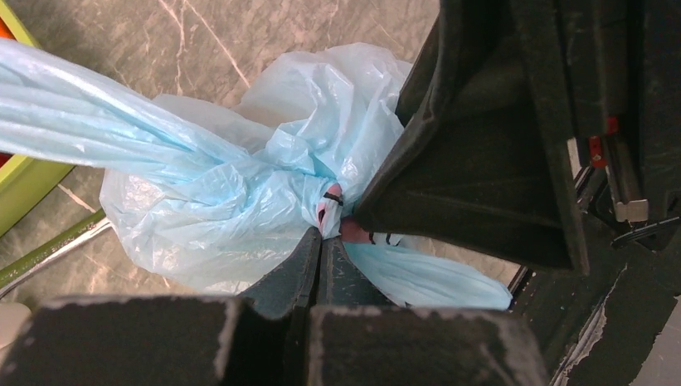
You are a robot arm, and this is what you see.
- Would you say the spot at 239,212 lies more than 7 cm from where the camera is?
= Yep
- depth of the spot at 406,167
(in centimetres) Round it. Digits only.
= 11
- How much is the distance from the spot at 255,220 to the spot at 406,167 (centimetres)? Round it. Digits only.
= 7
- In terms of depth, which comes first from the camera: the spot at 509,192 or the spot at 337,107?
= spot at 509,192
